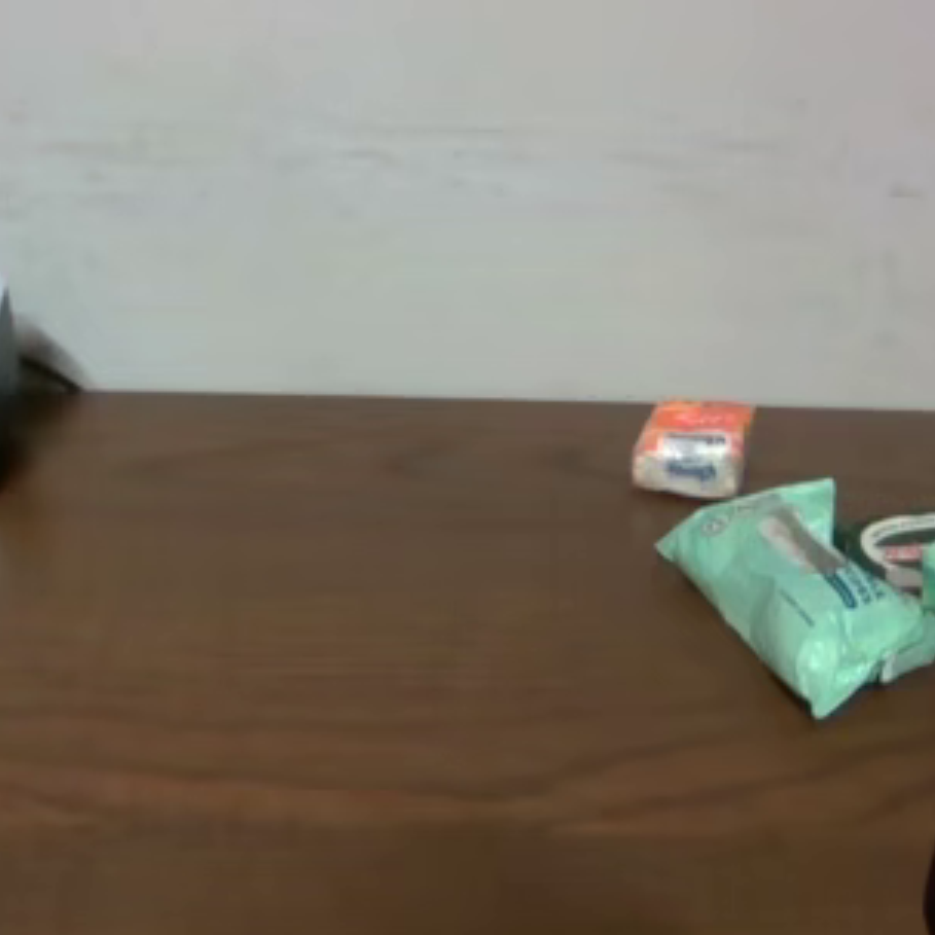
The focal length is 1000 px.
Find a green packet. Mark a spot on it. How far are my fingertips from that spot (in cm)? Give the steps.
Where the fingertips would meet: at (392, 918), depth ≈ 9.5 cm
Green packet: at (840, 634), depth ≈ 36.4 cm
Ahead = object depth − fingertip depth = 36.4 − 9.5 = 26.9 cm
Right of the fingertips ≈ 16.3 cm
Down from the fingertips ≈ -0.4 cm
Distance = √(ahead² + right² + down²) = √(26.9² + 16.3² + (-0.4)²) = 31.5 cm
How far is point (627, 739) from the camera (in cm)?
35.7
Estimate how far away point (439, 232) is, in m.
0.566
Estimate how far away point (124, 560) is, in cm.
45.2
